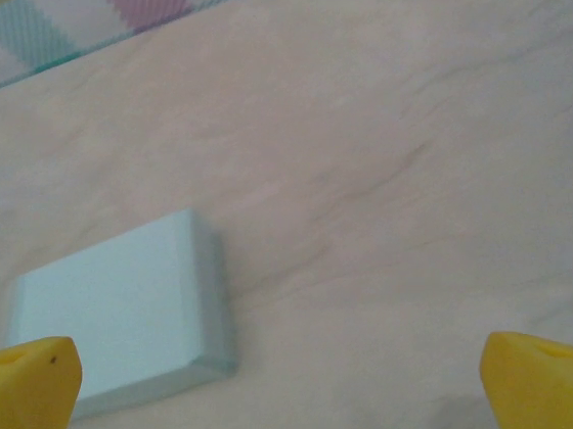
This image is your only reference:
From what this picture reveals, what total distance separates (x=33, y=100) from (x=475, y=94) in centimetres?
50.0

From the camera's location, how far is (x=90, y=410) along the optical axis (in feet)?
0.836

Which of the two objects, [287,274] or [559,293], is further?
[287,274]

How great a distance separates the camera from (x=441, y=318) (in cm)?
22.6

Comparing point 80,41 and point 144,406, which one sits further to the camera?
point 80,41

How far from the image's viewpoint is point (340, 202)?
10.96 inches

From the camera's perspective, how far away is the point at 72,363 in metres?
0.092

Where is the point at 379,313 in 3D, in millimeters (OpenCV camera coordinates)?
(54, 58, 238)

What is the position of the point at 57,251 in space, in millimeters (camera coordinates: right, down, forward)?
(-206, 34, 355)

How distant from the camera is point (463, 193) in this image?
252mm

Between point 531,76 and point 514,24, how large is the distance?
0.169ft

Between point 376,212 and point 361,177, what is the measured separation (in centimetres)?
3.0

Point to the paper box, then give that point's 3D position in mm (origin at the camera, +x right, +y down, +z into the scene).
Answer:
(115, 311), at (-109, 61, 252)

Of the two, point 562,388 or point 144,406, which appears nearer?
point 562,388

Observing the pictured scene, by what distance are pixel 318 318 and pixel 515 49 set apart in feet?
0.761

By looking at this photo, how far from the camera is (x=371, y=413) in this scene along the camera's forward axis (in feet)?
0.713

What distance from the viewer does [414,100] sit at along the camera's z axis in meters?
0.294

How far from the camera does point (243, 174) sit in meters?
0.319
